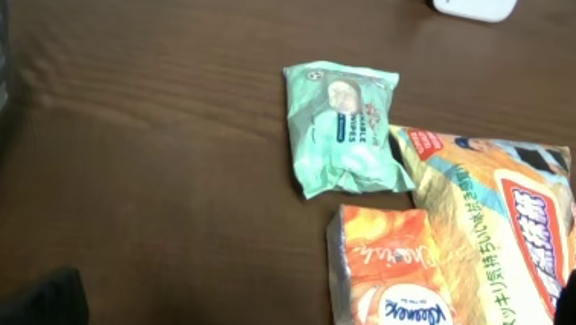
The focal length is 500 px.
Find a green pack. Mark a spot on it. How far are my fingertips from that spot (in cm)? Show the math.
Where the fingertips would meet: pixel (313, 297), depth ≈ 9.5 cm
Green pack: pixel (340, 95), depth ≈ 31.9 cm
Forward = object depth - fingertip depth = 31.9 - 9.5 = 22.4 cm
Right of the fingertips ≈ 1.5 cm
Down from the fingertips ≈ -5.1 cm
Total distance = √(forward² + right² + down²) = √(22.4² + 1.5² + (-5.1)²) = 23.0 cm
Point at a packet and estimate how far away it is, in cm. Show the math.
Location: (387, 287)
Opposite edges: (329, 284), (444, 280)
Span in pixels = √((444 - 329)² + (284 - 280)²) = 115 px
True span ≈ 5.6 cm
Depth = focal length · true span / span in pixels = 500 · 5.6 / 115 = 24.3 cm
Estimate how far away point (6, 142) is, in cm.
27.2
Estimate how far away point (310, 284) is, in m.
0.255
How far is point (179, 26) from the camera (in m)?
0.383
